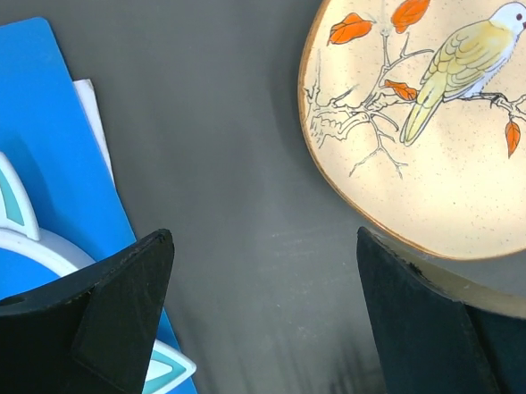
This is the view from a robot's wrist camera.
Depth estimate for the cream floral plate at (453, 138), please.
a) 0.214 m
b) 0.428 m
a)
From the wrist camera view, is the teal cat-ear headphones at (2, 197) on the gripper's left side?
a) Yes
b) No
a)
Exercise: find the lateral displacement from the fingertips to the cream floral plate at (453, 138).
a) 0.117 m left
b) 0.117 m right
b)
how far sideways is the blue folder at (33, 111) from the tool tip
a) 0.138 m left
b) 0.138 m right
a)
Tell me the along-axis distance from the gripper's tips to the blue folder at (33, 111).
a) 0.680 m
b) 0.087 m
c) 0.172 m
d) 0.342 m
b)
